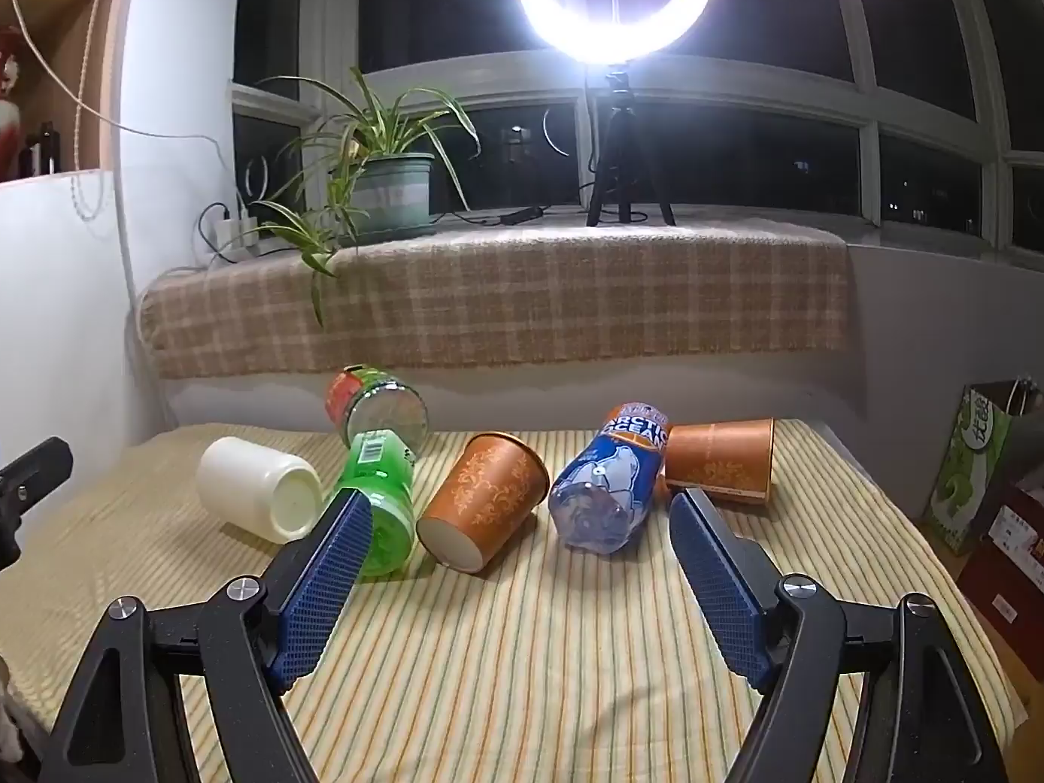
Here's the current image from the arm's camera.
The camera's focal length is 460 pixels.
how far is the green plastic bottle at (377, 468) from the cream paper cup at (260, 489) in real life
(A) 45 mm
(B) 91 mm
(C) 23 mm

B

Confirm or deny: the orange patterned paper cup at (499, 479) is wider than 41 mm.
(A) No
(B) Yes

B

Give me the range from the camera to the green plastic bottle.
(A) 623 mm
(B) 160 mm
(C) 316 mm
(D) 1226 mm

C

